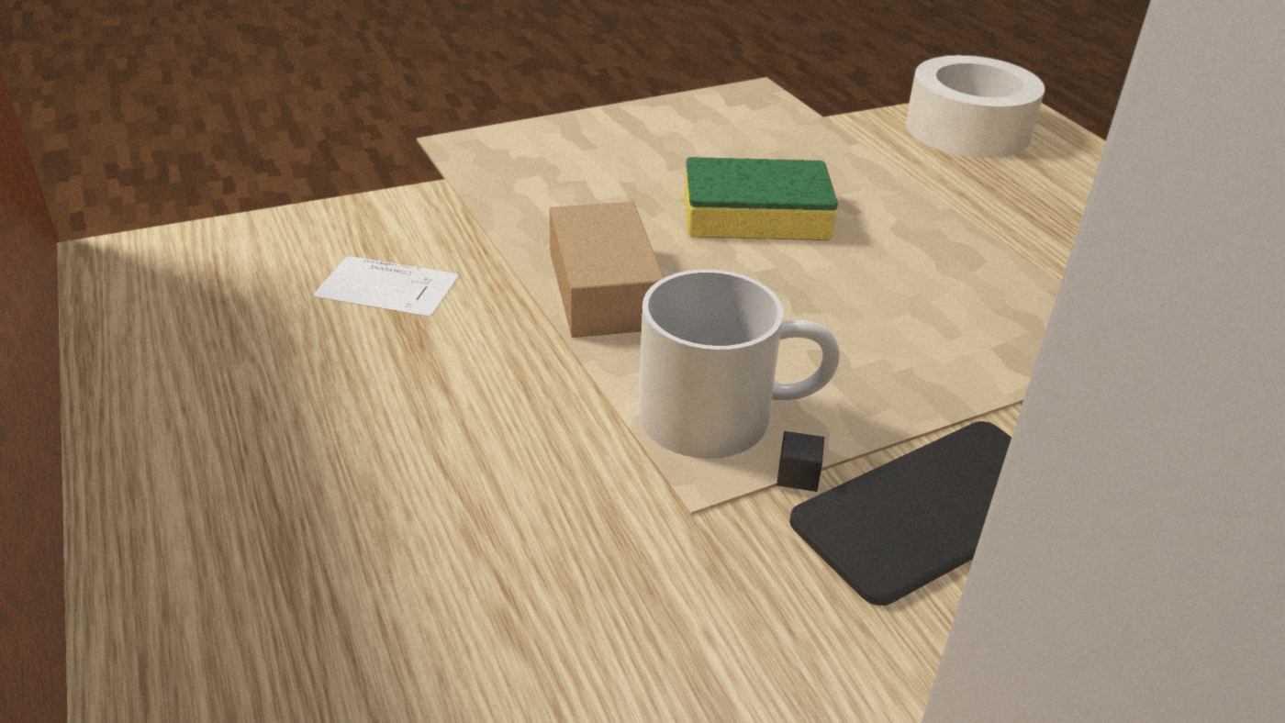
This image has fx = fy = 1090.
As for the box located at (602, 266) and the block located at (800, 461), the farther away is the box.
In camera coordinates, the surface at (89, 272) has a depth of seventy-six centimetres.
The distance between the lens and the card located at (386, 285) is seventy-six centimetres.
